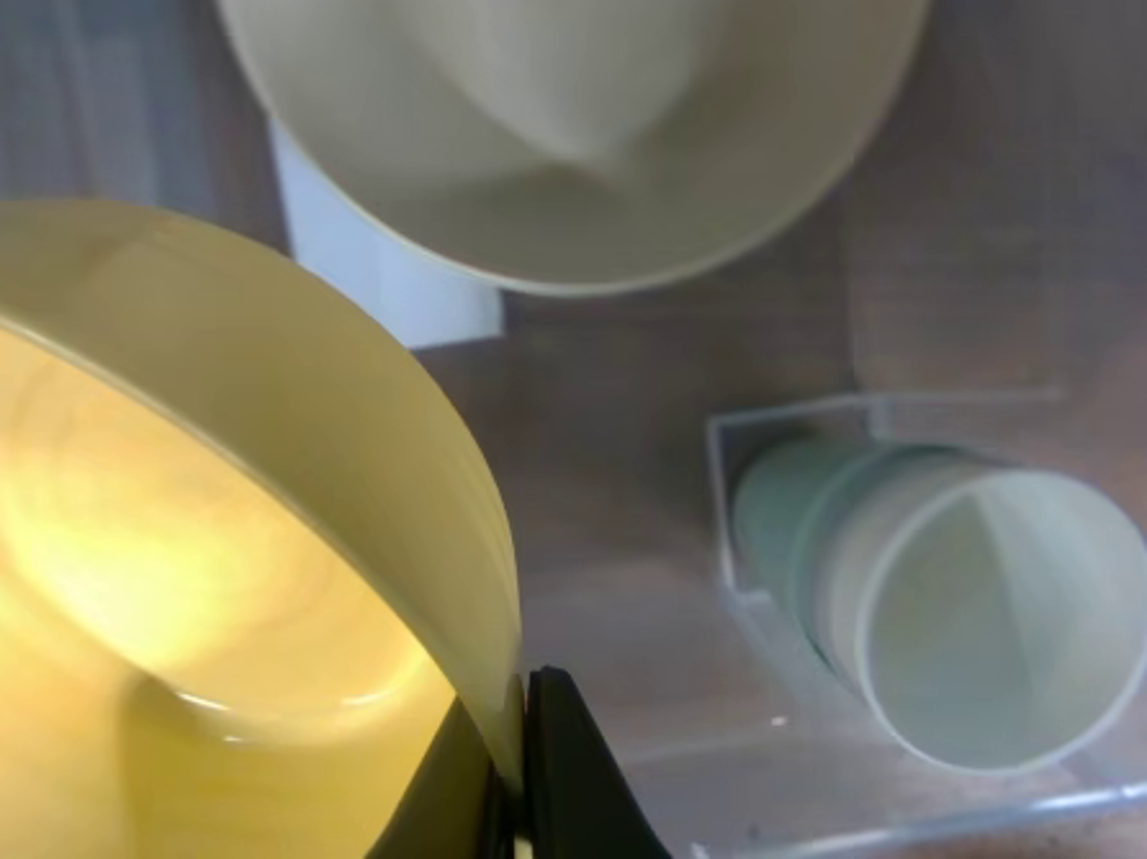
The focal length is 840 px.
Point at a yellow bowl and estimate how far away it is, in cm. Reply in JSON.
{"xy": [37, 546], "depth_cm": 13.7}
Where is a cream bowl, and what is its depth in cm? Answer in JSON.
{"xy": [577, 96], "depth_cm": 28.8}
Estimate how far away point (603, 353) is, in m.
0.32
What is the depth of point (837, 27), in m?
0.25
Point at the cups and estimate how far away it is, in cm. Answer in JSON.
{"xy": [988, 610], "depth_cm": 20.3}
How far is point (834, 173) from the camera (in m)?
0.24
